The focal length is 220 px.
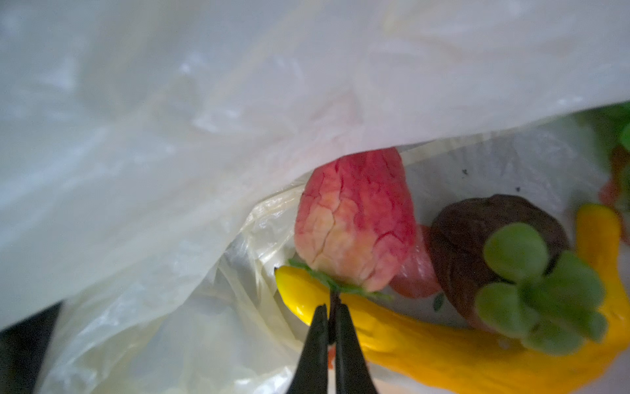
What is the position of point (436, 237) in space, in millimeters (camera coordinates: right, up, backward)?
(61, -25, -124)

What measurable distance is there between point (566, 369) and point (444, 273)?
2.70 inches

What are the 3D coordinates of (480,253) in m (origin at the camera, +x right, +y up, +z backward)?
(0.064, -0.025, -0.094)

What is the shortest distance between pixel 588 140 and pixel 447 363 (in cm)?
14.5

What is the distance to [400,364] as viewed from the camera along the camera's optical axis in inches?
4.59

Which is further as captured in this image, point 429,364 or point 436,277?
point 436,277

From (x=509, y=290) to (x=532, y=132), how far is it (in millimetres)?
100

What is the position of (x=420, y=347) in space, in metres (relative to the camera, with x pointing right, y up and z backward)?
(0.049, -0.078, -0.116)

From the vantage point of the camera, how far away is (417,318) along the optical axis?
0.461 ft

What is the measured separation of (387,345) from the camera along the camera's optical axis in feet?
0.383

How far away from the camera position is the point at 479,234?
0.318 feet

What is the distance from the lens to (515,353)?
0.112 m

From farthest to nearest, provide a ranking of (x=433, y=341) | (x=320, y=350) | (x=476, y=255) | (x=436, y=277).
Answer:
(x=436, y=277) > (x=433, y=341) > (x=476, y=255) > (x=320, y=350)

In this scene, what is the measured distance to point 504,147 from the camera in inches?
5.28

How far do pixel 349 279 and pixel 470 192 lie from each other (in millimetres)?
95

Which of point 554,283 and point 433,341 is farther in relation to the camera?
point 433,341

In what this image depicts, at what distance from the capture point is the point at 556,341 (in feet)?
0.271

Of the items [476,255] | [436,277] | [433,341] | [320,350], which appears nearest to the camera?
[320,350]

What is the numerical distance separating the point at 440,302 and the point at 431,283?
0.49 inches

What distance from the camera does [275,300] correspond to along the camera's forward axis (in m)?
0.145

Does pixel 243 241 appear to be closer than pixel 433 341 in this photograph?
No

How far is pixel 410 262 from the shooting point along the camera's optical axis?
140 millimetres

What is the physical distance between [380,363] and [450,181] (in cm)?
10.6
